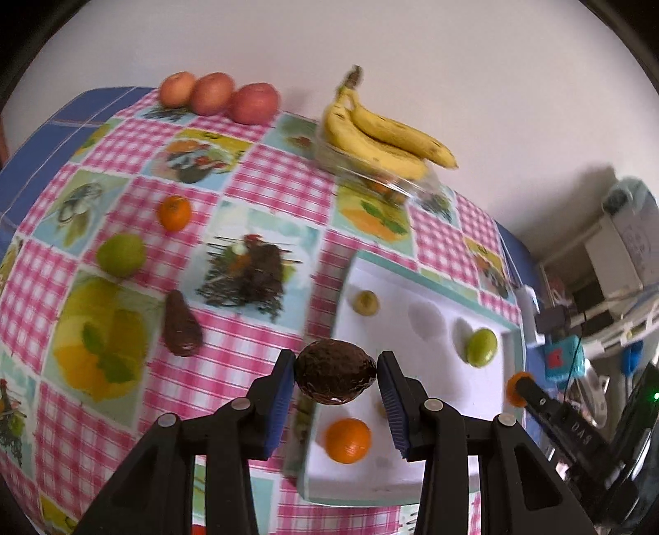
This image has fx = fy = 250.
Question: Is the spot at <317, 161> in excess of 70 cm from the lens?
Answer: no

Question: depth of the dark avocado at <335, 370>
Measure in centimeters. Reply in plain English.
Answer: By my estimate, the dark avocado at <335, 370> is 10.1 cm from the camera.

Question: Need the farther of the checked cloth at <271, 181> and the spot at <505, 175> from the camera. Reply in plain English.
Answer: Looking at the checked cloth at <271, 181> and the spot at <505, 175>, the one further back is the spot at <505, 175>.

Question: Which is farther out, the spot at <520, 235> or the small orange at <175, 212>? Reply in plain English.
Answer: Of the spot at <520, 235> and the small orange at <175, 212>, the one with the larger depth is the spot at <520, 235>.

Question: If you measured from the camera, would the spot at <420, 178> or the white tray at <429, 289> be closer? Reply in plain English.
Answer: Of the spot at <420, 178> and the white tray at <429, 289>, nearest the camera position is the white tray at <429, 289>.

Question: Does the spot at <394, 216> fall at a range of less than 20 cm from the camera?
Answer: no

